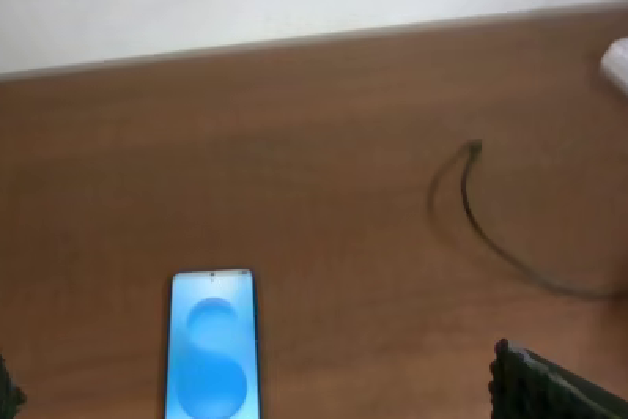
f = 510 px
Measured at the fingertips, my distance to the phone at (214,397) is 33.3 cm.
